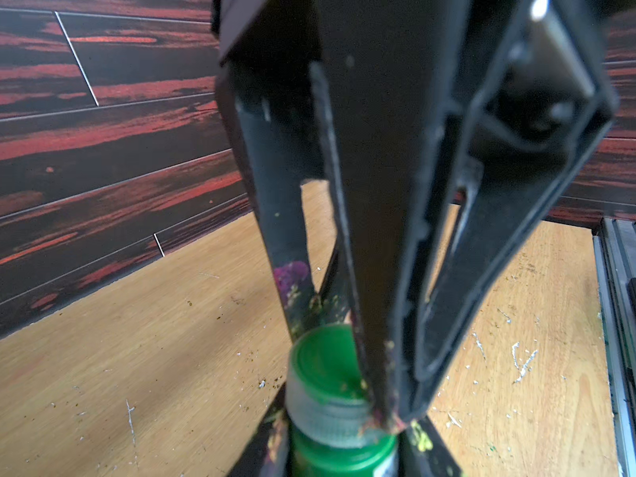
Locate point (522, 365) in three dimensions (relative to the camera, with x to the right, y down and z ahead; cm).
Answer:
(23.0, 13.4, 28.0)

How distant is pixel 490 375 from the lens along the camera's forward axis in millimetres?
276

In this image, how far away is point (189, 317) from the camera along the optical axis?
0.412m

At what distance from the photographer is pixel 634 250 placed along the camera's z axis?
1.295ft

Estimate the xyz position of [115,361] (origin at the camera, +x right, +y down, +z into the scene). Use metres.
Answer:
(-0.257, 0.148, 0.363)

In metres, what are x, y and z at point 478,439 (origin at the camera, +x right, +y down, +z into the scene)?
(0.148, 0.173, 0.231)

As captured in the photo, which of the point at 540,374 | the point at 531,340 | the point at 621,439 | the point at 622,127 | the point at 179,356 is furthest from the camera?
the point at 622,127

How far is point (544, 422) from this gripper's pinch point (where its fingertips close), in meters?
0.273

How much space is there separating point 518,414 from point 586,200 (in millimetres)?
481

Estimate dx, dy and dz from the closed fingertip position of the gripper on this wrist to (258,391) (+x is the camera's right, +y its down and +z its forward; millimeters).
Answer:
(-72, 107, 205)

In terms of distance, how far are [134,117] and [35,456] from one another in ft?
1.460

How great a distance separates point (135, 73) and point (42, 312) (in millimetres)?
395

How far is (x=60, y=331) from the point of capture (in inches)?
16.62

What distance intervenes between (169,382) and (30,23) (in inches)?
18.20

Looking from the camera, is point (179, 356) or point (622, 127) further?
point (622, 127)

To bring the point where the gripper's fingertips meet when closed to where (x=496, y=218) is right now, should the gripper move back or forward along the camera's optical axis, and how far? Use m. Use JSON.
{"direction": "back", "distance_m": 0.038}

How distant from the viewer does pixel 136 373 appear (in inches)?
13.57

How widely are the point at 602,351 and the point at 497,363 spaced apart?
4.92 inches

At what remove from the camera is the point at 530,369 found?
275 millimetres

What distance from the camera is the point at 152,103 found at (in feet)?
1.651

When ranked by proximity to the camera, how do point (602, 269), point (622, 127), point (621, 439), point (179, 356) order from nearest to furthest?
1. point (621, 439)
2. point (179, 356)
3. point (602, 269)
4. point (622, 127)

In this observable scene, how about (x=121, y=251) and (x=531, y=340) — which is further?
(x=121, y=251)

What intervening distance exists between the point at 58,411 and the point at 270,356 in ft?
0.758

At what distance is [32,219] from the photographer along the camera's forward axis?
43.0 centimetres

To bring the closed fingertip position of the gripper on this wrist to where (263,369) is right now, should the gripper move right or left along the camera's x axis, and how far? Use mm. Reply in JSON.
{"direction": "left", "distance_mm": 71}

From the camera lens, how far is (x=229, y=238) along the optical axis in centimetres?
60.3
